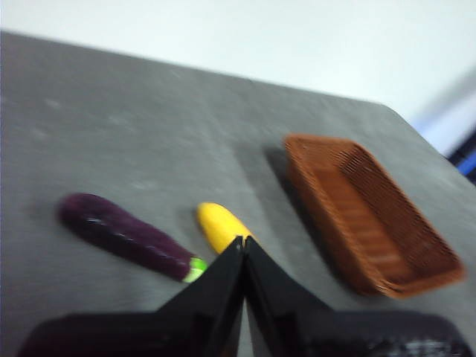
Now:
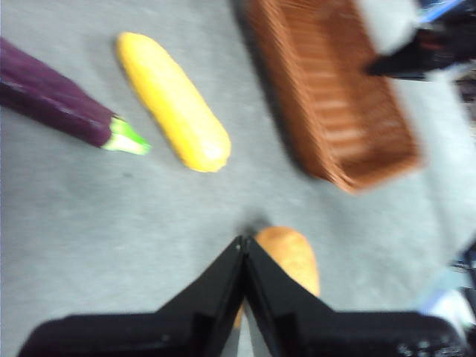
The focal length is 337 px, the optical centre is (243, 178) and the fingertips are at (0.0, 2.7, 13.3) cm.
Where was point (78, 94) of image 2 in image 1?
[171, 242]
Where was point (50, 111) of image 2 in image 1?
[152, 256]
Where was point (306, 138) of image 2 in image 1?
[348, 257]
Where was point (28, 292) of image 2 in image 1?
out of view
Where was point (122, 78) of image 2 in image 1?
[199, 233]
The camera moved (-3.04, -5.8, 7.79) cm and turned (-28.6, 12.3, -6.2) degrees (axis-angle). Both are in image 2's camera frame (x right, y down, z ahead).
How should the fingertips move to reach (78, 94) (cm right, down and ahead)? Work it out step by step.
Match in image 1: (171, 242)
Lens distortion: small
Without the rotation = (171, 242) rotated by (28.6, -12.3, 6.2) degrees = (87, 54)
Shift in y = 54 - 94 = -40 px
Pixels from centre = 54 - 178 = -124 px
Depth = (focal length · move down - pixels from centre · move ahead) / shift = (337 · (-5.8) - (-124) · 7.79) / (-40) = (-1954.6 - (-965.96)) / (-40) = -988.64 / (-40) = 24.7 cm
Right of the camera = (x - centre x) · depth / focal length = (78 - 243) · 24.7 / 337 = -12.1 cm
Down from the camera = (y - centre y) · depth / focal length = (94 - 178) · 24.7 / 337 = -6.2 cm
From the fingertips = (right, down, depth) - fingertips = (-12.1, -6.2, 24.7) - (0.0, 2.7, 13.3) = (-12.1, -8.9, 11.4) cm
Between the fingers? no
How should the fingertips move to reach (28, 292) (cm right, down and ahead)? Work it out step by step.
Match in image 1: out of view, so can't triangulate
Depth ≈ 21.6 cm
Right of the camera = (x - centre x) · depth / focal length = (28 - 243) · 21.6 / 337 = -13.8 cm
Down from the camera = (y - centre y) · depth / focal length = (292 - 178) · 21.6 / 337 = 7.3 cm
From the fingertips = (right, down, depth) - fingertips = (-13.8, 7.3, 21.6) - (0.0, 2.7, 13.3) = (-13.8, 4.6, 8.3) cm
Between the fingers? no
